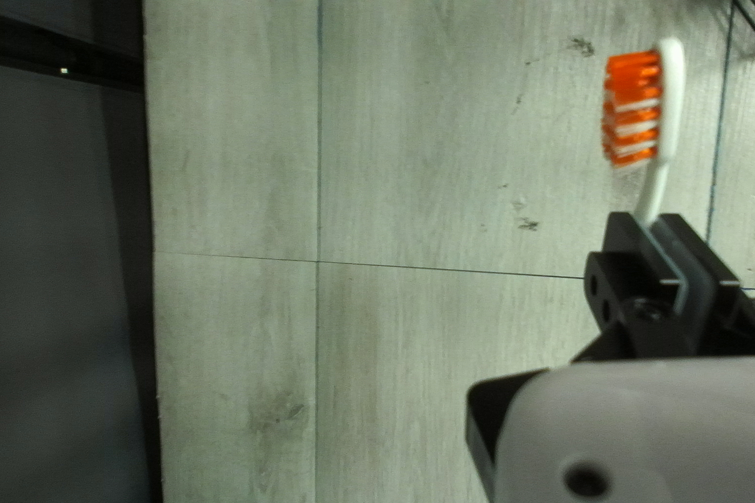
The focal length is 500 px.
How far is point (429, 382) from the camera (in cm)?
42.8
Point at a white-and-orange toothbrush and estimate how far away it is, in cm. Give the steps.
Pixel: (646, 74)
Edge pixels: (602, 128), (678, 133)
Span in the image = √((678 − 602)² + (133 − 128)²) = 76 px
True span ≈ 1.8 cm
Distance = focal length × true span ÷ span in the image = 500 × 1.8 ÷ 76 = 11.8 cm
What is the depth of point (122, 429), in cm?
48.9
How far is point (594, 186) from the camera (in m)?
0.385
